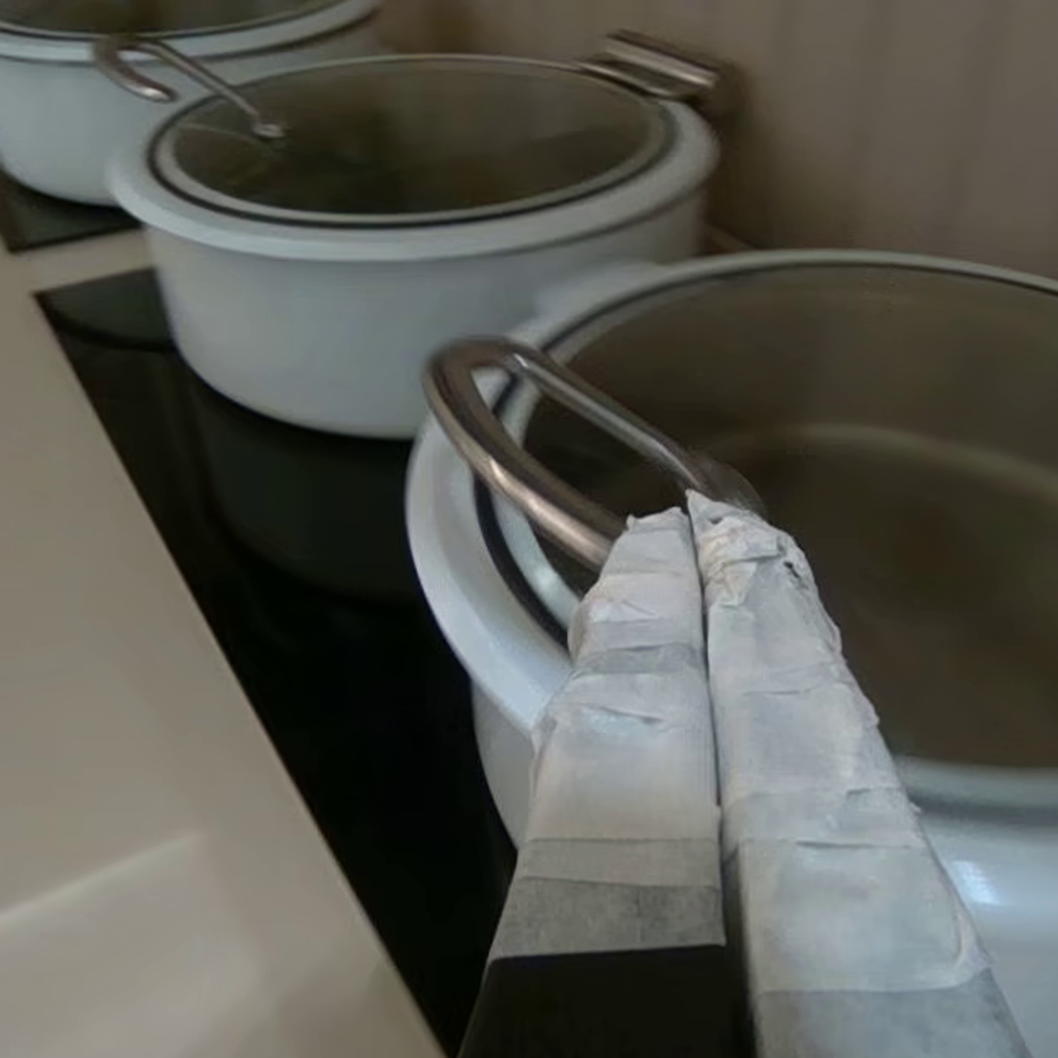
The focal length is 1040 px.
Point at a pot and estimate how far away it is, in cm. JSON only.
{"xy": [313, 283], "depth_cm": 50.3}
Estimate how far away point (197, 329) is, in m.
0.57
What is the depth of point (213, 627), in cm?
45.0
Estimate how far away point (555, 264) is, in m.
0.51
